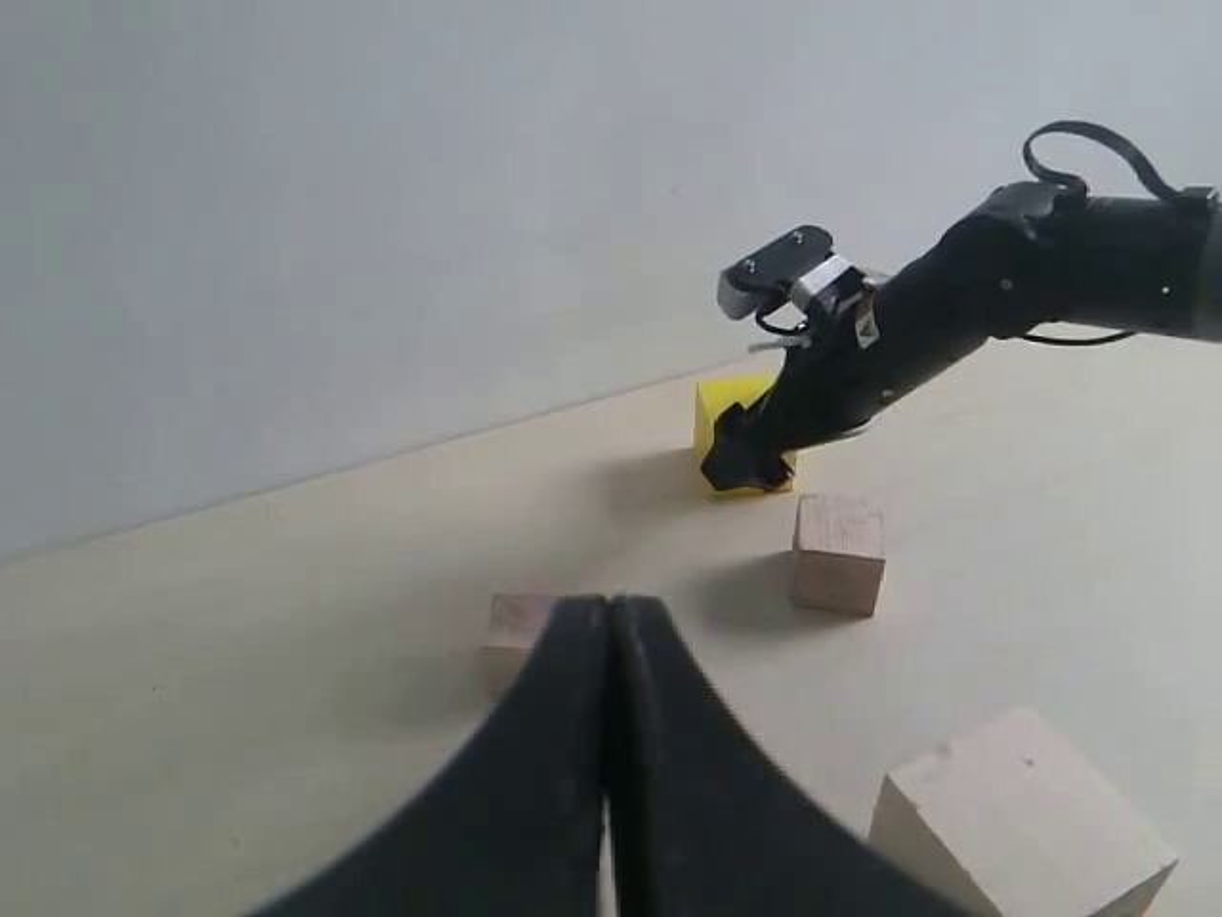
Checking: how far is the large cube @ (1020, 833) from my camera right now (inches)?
about 14.7 inches
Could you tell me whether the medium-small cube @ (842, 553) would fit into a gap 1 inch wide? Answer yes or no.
no
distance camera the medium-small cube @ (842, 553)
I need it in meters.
about 0.543 meters
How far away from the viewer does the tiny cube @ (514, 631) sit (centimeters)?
about 51.1 centimeters
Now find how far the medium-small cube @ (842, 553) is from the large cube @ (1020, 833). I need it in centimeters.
about 19.2 centimeters
